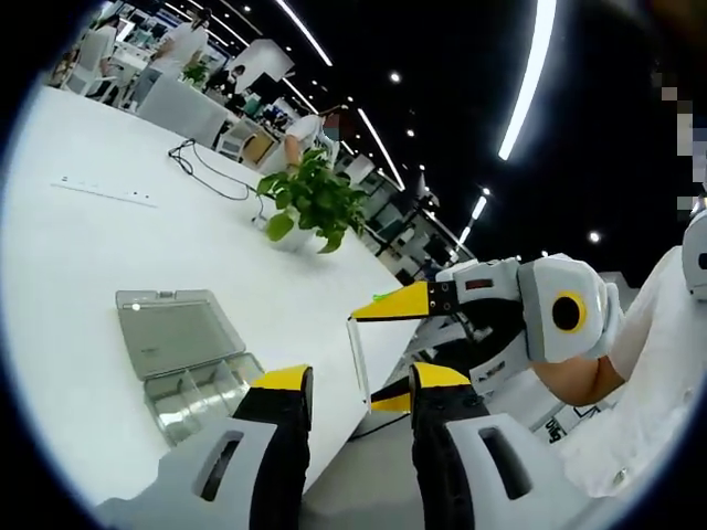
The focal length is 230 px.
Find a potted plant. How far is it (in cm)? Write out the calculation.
Pixel: (315, 199)
Edge pixels: (268, 237), (345, 179)
Size in pixels = sqrt((345 - 268)^2 + (237 - 179)^2) = 96 px
Physical size: about 28.6 cm
Depth = focal length * physical size / size in pixels = 230 * 28.6 / 96 = 68.5 cm
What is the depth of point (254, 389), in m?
0.08
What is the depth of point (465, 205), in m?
4.77
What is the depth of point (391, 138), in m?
4.67
